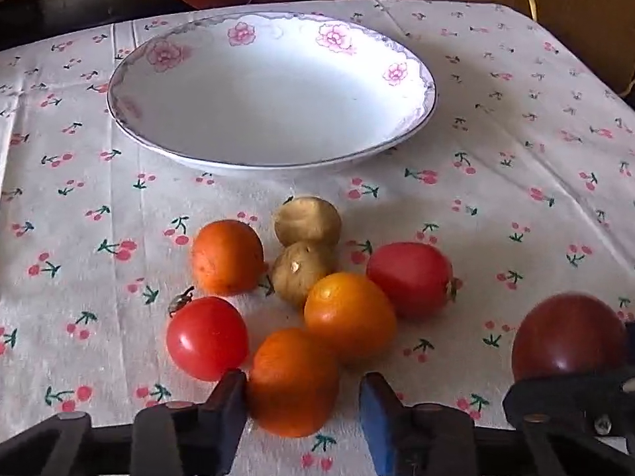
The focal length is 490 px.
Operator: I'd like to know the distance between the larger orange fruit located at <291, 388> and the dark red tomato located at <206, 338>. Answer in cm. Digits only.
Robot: 3.5
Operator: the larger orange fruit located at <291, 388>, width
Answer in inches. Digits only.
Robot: 1.1
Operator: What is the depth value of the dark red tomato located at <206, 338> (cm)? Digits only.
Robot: 15.8
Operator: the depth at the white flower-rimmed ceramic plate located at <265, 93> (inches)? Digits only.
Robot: 11.5
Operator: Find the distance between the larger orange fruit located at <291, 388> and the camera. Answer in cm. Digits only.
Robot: 14.3
